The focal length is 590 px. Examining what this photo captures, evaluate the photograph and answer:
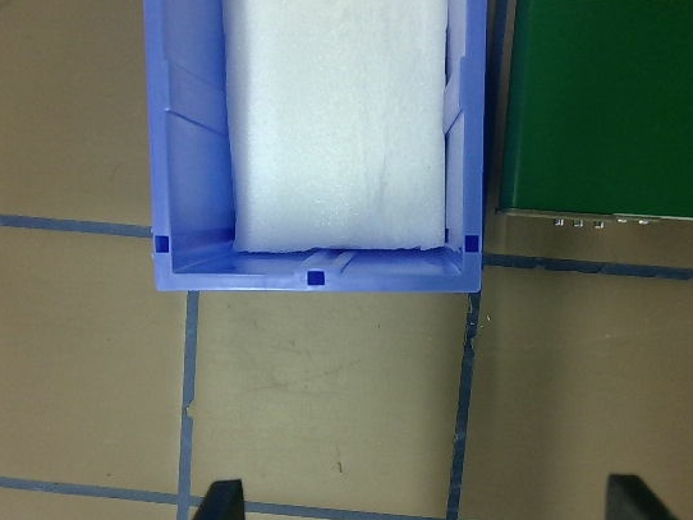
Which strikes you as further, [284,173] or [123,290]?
[123,290]

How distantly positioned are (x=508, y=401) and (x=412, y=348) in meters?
0.095

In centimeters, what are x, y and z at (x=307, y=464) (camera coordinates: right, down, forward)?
(-3.4, 17.9, 51.6)

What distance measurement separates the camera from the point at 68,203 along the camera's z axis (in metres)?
0.510

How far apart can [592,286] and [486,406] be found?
135 mm

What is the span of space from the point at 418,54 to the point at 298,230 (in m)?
0.162

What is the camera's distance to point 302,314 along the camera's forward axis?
0.503 meters

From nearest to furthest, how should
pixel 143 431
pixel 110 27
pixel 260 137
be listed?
pixel 260 137
pixel 110 27
pixel 143 431

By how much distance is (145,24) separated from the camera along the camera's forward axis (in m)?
0.366

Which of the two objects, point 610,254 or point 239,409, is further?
point 239,409

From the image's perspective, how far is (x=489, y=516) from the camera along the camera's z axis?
1.669ft

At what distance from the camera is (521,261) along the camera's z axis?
485 mm

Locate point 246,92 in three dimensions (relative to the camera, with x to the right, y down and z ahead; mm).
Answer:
(-76, -127, 458)

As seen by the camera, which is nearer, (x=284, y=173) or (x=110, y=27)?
(x=284, y=173)

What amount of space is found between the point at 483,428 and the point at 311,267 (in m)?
0.236

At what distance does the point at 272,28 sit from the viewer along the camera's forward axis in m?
0.454

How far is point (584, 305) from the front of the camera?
1.588 ft

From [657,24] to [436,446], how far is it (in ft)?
1.199

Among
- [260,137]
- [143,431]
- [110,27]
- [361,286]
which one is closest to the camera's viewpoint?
[361,286]

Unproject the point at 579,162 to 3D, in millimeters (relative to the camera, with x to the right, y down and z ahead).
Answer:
(163, -68, 406)

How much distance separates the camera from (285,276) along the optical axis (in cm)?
36.4

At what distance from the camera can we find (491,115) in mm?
474

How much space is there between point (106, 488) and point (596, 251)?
18.65 inches
